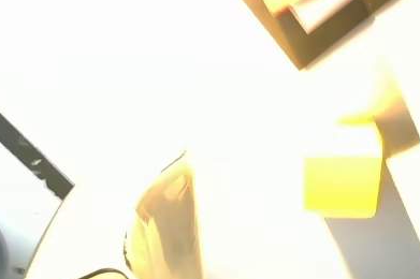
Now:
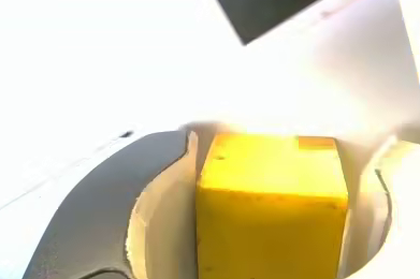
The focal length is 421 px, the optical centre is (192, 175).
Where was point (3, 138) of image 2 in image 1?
[156, 148]
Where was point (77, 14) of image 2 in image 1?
[202, 72]
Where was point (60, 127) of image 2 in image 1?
[192, 137]
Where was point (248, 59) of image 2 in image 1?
[302, 85]
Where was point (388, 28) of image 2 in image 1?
[378, 59]
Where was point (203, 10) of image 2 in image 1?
[275, 62]
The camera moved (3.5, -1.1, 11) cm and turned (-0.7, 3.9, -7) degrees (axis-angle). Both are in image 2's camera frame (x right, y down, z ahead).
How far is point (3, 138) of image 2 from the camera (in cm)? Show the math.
Match in image 1: (156, 148)
Lens distortion: small
Without the rotation = (156, 148) rotated by (0.7, -3.9, 7) degrees = (131, 137)
Parallax in x = 131 - 3 = 128 px
Pixels from centre = 131 - 192 = -61 px
Depth = (focal length * move right - pixels from centre * move ahead) / parallax = (421 * 3.5 - (-61) * 11) / 128 = (1473.5 - (-671)) / 128 = 2144.5 / 128 = 16.8 cm
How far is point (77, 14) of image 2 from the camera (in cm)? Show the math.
Match in image 1: (202, 72)
Lens distortion: small
Without the rotation = (202, 72) rotated by (0.7, -3.9, 7) degrees = (186, 67)
Parallax in x = 186 - 77 = 109 px
Pixels from centre = 186 - 192 = -6 px
Depth = (focal length * move right - pixels from centre * move ahead) / parallax = (421 * 3.5 - (-6) * 11) / 109 = (1473.5 - (-66)) / 109 = 1539.5 / 109 = 14.1 cm
